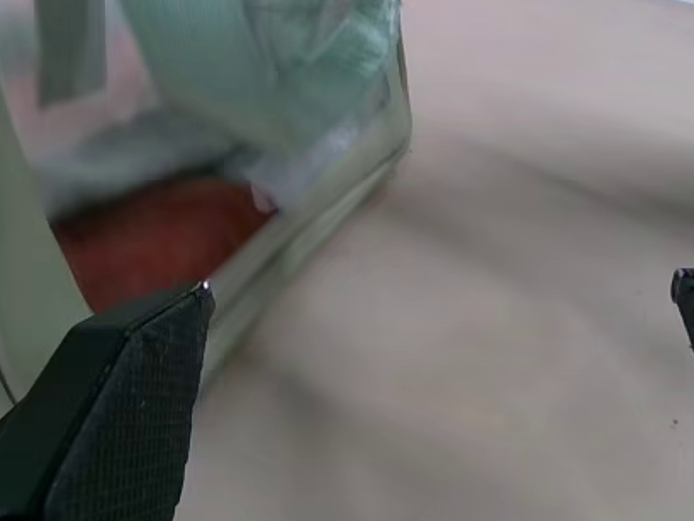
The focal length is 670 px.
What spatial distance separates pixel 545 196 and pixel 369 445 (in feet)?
0.543

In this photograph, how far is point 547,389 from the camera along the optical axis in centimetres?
21.8

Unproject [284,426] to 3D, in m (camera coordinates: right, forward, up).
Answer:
(-0.019, 0.205, -0.050)

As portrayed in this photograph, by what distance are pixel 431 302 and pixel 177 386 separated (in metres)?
0.172

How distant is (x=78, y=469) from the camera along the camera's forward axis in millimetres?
62

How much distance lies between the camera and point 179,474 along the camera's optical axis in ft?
0.283

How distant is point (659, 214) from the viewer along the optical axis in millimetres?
301

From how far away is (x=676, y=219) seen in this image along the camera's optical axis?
0.299 metres

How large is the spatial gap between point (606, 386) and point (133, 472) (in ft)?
0.606

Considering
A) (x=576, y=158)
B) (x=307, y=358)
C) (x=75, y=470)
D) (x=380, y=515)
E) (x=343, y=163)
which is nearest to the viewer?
(x=75, y=470)

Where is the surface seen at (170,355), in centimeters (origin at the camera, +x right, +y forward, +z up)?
(-2.2, 8.6, -1.2)

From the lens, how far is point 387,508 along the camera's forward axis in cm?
18.3

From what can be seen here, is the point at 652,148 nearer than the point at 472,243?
No

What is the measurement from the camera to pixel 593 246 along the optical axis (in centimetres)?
28.1

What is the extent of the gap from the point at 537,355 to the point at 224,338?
0.108 m

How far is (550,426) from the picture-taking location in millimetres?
206

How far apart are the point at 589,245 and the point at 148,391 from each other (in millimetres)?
242

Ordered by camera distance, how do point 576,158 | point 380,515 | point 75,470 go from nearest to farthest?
point 75,470 < point 380,515 < point 576,158

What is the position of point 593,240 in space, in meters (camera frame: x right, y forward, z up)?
(0.107, 0.284, 0.009)

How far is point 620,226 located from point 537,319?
3.13 inches

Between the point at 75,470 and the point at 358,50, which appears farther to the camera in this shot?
the point at 358,50

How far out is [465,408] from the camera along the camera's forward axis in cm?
21.2

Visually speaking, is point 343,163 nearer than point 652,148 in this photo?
Yes
